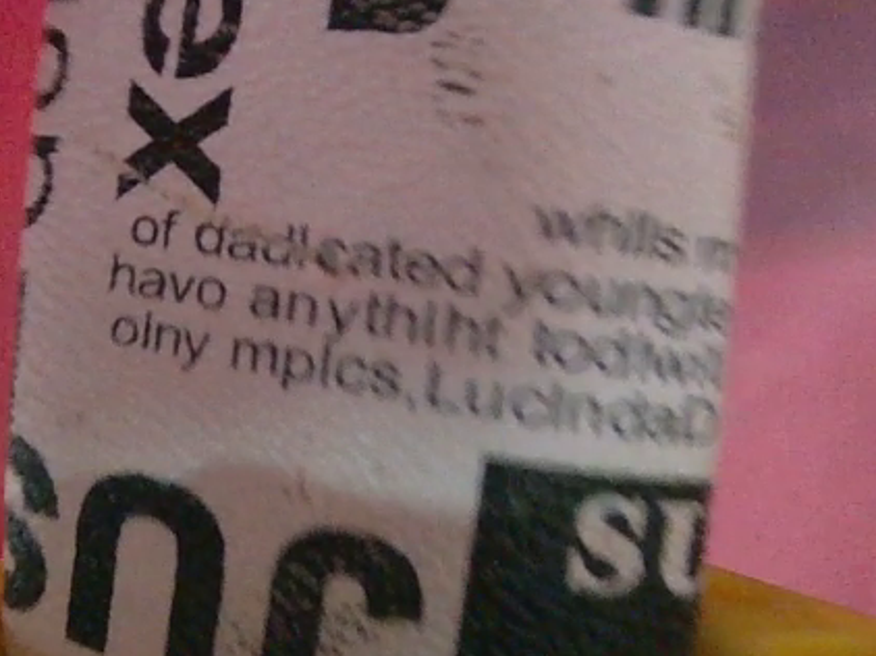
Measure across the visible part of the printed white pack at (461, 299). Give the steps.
Real size ≈ 6.0 cm
Edge pixels: (22, 263), (727, 321)
Size in the image = √((727 − 22)² + (321 − 263)²) = 707 px
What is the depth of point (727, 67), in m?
0.061
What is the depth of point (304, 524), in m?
0.061
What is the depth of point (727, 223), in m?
0.061
